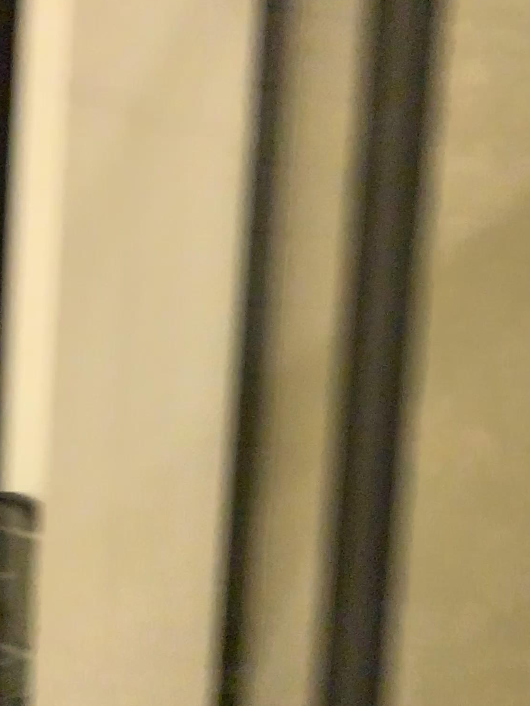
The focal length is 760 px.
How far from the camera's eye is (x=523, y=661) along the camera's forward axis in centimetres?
91

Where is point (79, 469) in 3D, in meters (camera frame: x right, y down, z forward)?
(-0.37, 0.23, 1.52)

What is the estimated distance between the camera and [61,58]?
227 cm

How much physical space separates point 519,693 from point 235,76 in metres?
1.08

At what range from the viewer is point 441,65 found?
0.72 m

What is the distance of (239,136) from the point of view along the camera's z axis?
4.36ft

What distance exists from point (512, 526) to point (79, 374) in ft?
3.08

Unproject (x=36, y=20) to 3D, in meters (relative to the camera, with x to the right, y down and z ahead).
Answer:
(-0.69, -1.01, 2.30)

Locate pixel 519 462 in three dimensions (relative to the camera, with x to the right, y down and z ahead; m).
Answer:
(0.28, 0.12, 0.83)

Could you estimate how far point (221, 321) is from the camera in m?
1.34

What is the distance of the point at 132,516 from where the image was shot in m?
1.48

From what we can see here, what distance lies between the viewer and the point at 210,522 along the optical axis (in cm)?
135

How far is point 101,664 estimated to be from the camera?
1.59m

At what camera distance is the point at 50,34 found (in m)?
2.28
